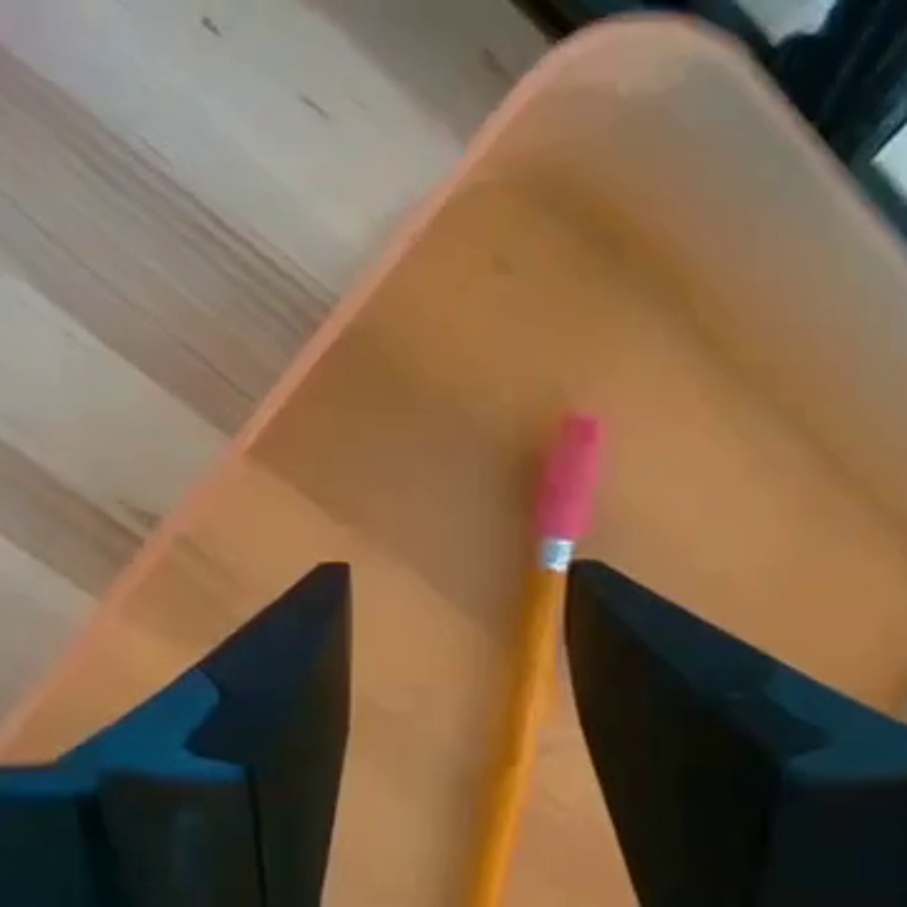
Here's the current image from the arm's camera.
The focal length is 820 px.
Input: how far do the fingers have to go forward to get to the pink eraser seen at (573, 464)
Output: Approximately 0.065 m
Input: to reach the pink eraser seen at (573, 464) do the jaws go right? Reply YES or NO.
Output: YES
